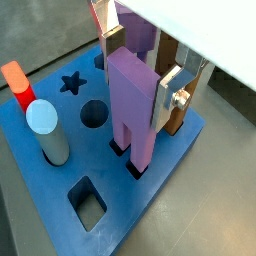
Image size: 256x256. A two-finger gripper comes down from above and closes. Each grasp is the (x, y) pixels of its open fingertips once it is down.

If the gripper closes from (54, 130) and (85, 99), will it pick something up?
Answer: No

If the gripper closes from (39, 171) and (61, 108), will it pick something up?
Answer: Yes

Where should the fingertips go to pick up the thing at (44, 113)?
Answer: [[31, 152], [69, 122]]

